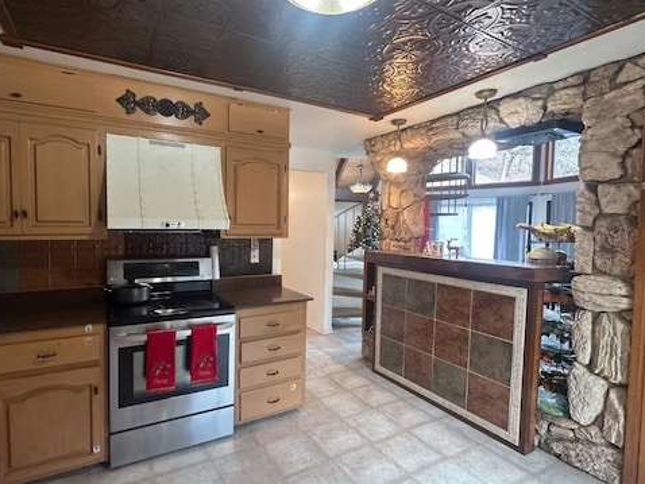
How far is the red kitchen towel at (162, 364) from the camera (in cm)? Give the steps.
Endpoints: (160, 329), (160, 391)
Real size ≈ 39.0 cm
Apparent size = 391 − 329 = 62 px
Focal length ≈ 350 px
Distance = focal length × real size ÷ apparent size = 350 × 39.0 ÷ 62 = 220.2 cm
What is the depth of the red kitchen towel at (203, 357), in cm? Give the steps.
Endpoints: (203, 324), (203, 383)
Real size ≈ 39.4 cm
Apparent size = 383 − 324 = 59 px
Distance = focal length × real size ÷ apparent size = 350 × 39.4 ÷ 59 = 233.7 cm
